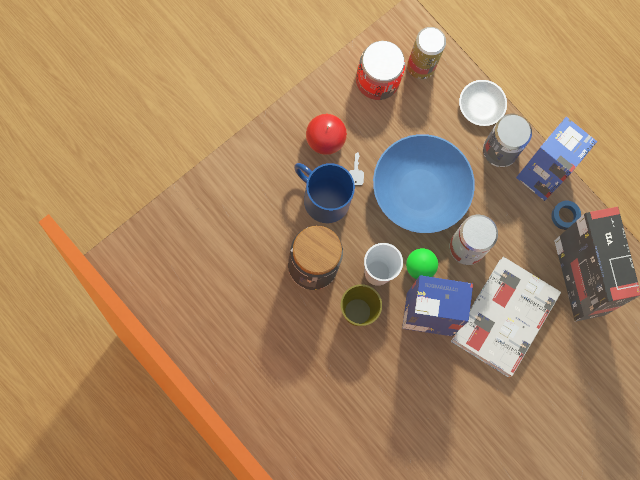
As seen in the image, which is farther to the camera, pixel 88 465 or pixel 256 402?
pixel 88 465

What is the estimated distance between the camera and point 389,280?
2.177 meters

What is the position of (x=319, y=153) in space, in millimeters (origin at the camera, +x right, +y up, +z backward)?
(-1, 156, -2289)

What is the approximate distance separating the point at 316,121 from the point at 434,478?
2.167ft

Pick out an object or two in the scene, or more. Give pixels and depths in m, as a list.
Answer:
- can (473,239): 2.171 m
- box (437,306): 2.089 m

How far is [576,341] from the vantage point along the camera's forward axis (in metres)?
2.268

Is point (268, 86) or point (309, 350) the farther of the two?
point (268, 86)

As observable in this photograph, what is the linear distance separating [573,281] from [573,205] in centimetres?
15.1

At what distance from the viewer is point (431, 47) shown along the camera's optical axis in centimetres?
222.8

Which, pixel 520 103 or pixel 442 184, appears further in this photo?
pixel 520 103

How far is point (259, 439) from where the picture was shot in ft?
7.211

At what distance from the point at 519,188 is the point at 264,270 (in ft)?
1.610

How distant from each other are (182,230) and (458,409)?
0.583m

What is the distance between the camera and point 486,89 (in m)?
2.351

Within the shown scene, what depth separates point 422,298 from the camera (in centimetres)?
209.1

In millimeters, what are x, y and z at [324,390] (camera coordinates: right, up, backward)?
(8, -263, -2223)

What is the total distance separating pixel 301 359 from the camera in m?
2.232

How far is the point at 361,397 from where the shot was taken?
2.224 meters
